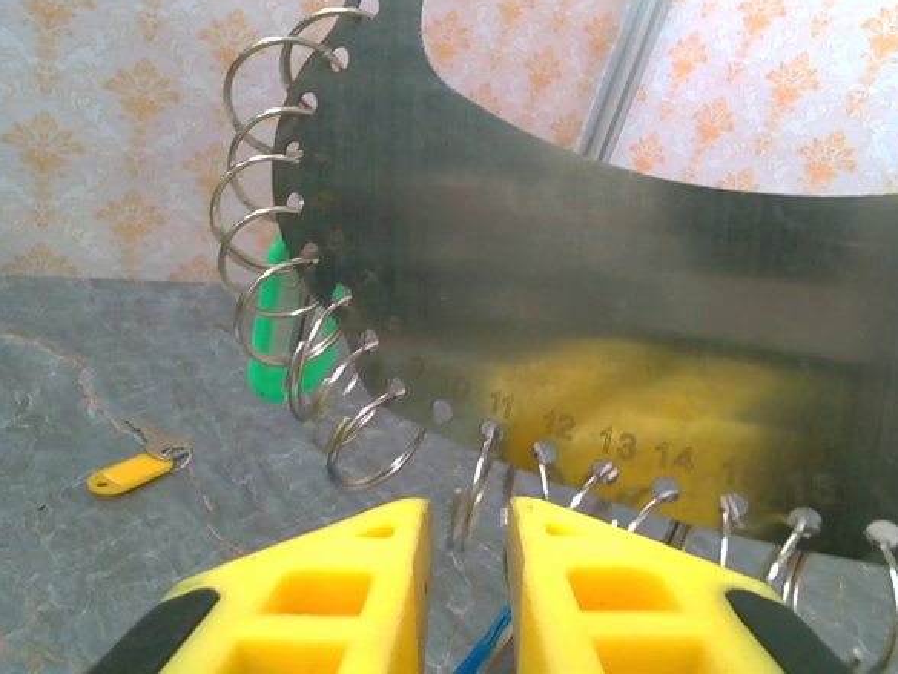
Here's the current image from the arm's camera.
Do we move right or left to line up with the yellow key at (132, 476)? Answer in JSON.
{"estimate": "left"}
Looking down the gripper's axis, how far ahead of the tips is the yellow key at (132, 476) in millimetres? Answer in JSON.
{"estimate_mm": 196}
